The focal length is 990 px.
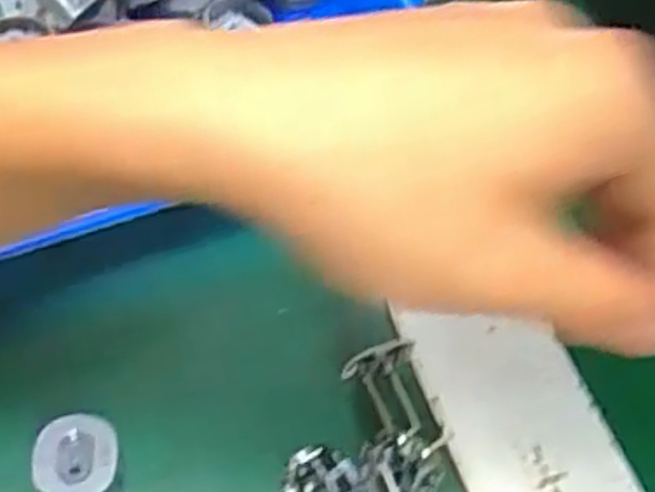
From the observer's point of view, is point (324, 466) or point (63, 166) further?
point (324, 466)

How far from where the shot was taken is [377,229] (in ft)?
0.666

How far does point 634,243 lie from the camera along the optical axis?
0.246m

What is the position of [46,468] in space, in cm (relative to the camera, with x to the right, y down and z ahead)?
(-8.2, 6.5, 28.2)

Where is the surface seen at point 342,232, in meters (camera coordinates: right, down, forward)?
(0.003, -0.003, 0.203)

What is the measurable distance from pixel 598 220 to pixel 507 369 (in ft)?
0.316

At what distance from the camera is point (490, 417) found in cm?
31.6

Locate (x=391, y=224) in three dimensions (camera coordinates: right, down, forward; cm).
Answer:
(1.3, -0.4, 20.3)

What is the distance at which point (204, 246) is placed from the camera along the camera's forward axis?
0.347m

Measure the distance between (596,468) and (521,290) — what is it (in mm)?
111

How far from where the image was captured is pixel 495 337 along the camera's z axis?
1.096ft

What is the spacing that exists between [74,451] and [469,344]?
5.21 inches

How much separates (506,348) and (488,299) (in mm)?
116

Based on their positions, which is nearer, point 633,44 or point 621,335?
point 633,44

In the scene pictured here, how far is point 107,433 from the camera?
291 millimetres

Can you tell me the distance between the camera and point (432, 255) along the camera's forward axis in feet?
0.683

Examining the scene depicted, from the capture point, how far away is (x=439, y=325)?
332mm

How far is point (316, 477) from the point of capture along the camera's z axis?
0.300 m

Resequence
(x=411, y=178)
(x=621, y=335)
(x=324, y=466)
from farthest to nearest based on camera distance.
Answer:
(x=324, y=466) > (x=621, y=335) > (x=411, y=178)

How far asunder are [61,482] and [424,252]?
0.138m

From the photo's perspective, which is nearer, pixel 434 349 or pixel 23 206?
pixel 23 206

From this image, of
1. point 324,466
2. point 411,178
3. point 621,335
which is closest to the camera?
point 411,178

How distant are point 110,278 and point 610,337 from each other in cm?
17.1
